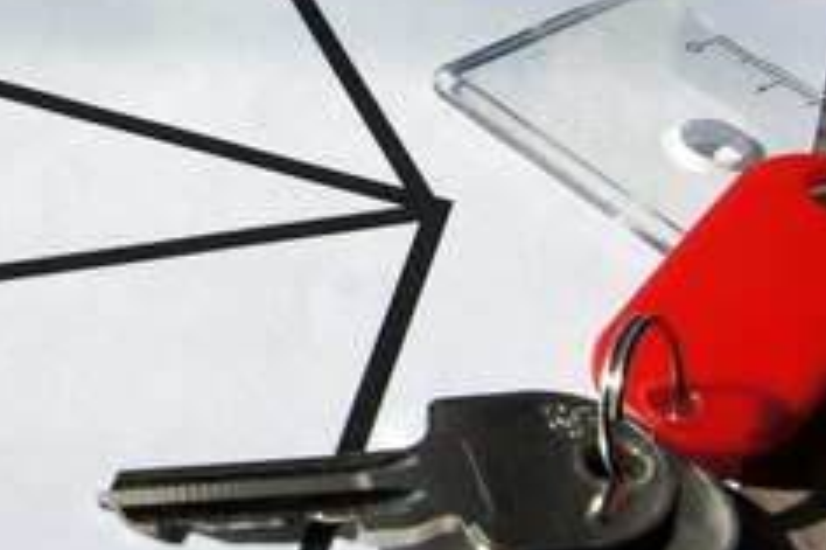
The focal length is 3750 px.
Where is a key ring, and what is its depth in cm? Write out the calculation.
Location: (621, 376)
Edges: (600, 460), (656, 313)
Apparent span = √((656 − 600)² + (460 − 313)²) = 157 px
Actual span ≈ 1.5 cm
Depth = focal length × actual span / apparent span = 3750 × 1.5 / 157 = 35.8 cm
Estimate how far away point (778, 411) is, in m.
0.361
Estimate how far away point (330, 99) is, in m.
0.402
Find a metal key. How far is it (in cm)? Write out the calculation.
Location: (439, 485)
Edges: (103, 499), (670, 478)
Apparent span = √((670 − 103)² + (499 − 478)²) = 567 px
Actual span ≈ 5.3 cm
Depth = focal length × actual span / apparent span = 3750 × 5.3 / 567 = 35.1 cm
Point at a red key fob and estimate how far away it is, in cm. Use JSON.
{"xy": [768, 303], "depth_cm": 37.0}
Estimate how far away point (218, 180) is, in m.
0.390
